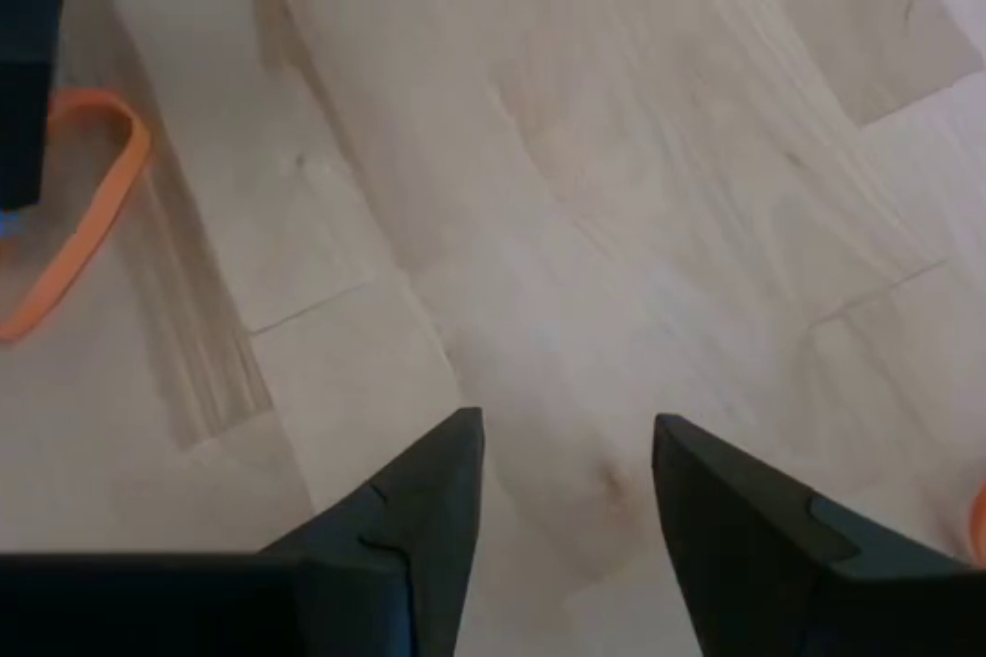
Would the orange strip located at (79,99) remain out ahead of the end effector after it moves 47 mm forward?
yes
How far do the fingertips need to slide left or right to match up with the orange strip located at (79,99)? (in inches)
left: 5.6 in
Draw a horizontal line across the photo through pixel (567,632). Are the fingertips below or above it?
above
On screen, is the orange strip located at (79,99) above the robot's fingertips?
yes
